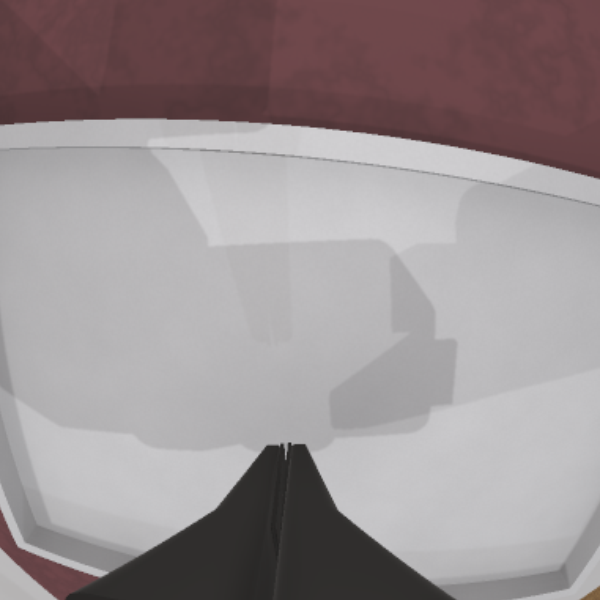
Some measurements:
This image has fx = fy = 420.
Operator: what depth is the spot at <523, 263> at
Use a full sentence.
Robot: The distance from the camera to the spot at <523, 263> is 97 millimetres.
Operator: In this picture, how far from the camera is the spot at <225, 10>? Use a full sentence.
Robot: The range from the camera to the spot at <225, 10> is 86 millimetres.
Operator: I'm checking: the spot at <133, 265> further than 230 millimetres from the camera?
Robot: no
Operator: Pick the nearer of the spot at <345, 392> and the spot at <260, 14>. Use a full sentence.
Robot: Looking at the spot at <345, 392> and the spot at <260, 14>, what sits nearer the lens is the spot at <260, 14>.
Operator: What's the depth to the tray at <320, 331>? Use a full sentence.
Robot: The tray at <320, 331> lies at roughly 105 millimetres from the camera.
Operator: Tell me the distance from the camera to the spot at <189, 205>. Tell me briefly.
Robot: The spot at <189, 205> is at a depth of 98 millimetres.
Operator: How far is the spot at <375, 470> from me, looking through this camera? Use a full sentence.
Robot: The camera is separated from the spot at <375, 470> by 117 millimetres.
